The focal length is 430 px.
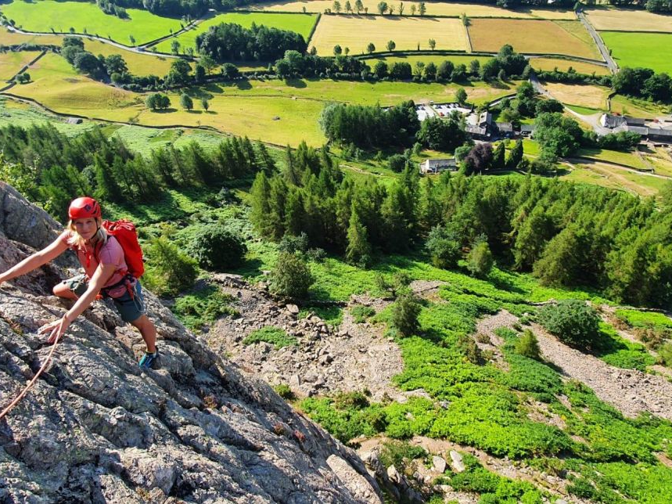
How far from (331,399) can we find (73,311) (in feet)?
75.4

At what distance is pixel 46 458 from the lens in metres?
7.16

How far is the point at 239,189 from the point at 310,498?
7065 cm

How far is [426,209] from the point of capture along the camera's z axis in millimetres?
63113

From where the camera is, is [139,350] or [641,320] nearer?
[139,350]

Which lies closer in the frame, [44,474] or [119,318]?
[44,474]

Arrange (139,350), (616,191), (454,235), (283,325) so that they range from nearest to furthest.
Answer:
(139,350), (283,325), (454,235), (616,191)

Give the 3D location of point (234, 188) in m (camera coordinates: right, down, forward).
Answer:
(-19.12, -11.79, 77.66)

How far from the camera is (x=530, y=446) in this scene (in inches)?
997

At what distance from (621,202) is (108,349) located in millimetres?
72411

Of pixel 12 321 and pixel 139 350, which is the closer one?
pixel 12 321

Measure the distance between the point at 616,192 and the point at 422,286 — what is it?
4560 centimetres

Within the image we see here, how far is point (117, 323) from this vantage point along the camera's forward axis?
38.4 feet

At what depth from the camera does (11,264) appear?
10609mm

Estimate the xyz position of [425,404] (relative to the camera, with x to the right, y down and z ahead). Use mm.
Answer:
(5608, 9836, 28214)

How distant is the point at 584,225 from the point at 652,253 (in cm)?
692

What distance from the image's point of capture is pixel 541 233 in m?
54.1

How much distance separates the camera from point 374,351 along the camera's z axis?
3471cm

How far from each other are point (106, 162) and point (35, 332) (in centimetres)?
6782

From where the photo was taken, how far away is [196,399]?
11762 mm

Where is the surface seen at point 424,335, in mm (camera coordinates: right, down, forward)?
(7125, 6904, 36167)

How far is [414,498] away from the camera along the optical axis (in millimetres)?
20308

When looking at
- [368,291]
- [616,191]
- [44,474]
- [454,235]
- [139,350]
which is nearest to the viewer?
[44,474]
